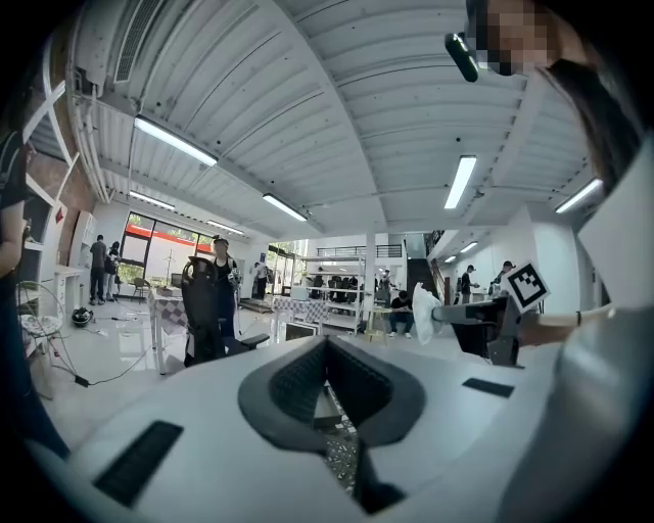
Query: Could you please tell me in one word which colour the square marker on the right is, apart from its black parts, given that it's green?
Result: White
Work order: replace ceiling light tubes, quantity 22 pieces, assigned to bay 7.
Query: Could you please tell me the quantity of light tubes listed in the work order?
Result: The work order lists 22 pieces.
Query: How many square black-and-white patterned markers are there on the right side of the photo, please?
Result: Just one marker.
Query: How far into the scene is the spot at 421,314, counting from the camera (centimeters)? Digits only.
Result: 22
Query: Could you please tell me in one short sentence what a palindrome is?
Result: A palindrome is a word or phrase that reads the same forwards and backwards.
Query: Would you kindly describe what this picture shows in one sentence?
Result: A wide-angle view from a gripper shows a bright indoor workspace with a ribbed ceiling, long lights, shelves and several people in the background.
